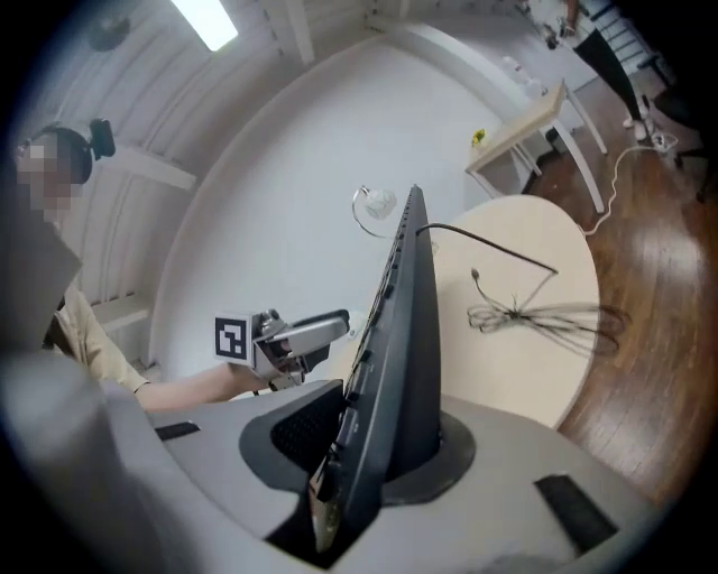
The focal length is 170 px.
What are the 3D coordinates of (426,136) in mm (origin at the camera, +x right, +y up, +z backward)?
(620, 1419, -1213)

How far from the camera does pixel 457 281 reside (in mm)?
395

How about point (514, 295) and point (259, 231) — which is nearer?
point (514, 295)

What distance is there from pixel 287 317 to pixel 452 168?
6.718 ft

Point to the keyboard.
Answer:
(398, 325)

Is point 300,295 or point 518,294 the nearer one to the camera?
point 518,294

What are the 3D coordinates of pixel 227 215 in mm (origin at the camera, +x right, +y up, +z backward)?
(-1170, 627, -1191)

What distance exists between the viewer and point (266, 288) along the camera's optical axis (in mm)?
1333

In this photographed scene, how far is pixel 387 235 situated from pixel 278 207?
3.042 feet

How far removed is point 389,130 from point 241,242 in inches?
64.44

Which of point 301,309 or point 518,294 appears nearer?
point 518,294

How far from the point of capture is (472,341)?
23.8 centimetres

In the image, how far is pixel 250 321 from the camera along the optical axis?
0.211 meters

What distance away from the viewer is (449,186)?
1.322 meters

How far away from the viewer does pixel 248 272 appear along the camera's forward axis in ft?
4.248

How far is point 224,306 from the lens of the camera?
1.321 metres

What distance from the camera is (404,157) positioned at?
1.242m

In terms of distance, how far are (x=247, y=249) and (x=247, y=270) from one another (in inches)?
7.17
